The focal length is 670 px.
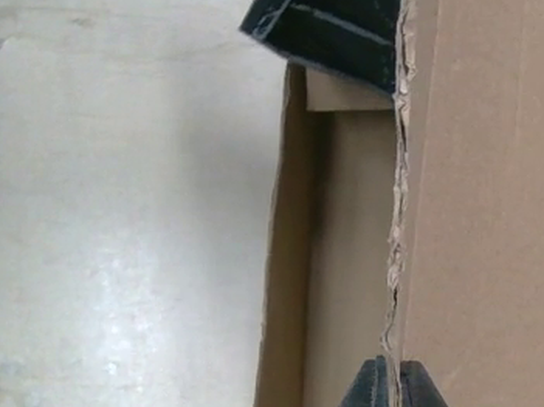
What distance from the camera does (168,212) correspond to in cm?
41.1

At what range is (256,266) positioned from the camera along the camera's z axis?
386mm

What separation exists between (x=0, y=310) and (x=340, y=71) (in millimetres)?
245

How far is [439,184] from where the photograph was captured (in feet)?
0.549

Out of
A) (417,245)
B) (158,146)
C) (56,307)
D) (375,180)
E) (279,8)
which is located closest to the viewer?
(417,245)

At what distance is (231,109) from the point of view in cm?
43.2

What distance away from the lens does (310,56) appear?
0.277 metres

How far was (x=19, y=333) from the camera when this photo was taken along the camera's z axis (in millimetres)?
398

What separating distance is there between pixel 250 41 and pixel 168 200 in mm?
119

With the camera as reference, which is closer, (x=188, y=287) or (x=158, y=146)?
(x=188, y=287)

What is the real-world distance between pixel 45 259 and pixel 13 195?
0.160 ft

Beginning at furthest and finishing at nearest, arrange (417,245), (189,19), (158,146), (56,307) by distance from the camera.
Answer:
(189,19) → (158,146) → (56,307) → (417,245)

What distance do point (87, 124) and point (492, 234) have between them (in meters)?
0.327

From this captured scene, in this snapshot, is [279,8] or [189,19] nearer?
[279,8]

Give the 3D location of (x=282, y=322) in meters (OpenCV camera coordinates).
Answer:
(0.007, 0.062, 0.351)

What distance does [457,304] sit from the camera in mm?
160

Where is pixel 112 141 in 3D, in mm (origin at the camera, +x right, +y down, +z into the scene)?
(-94, -37, 438)

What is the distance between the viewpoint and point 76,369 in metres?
0.383

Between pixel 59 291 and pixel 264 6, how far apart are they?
0.222m

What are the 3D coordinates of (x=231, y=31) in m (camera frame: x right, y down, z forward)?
(-0.024, -0.111, 0.456)

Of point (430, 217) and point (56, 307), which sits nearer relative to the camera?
point (430, 217)

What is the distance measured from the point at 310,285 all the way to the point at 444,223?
201 millimetres

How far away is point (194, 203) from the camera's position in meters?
0.410
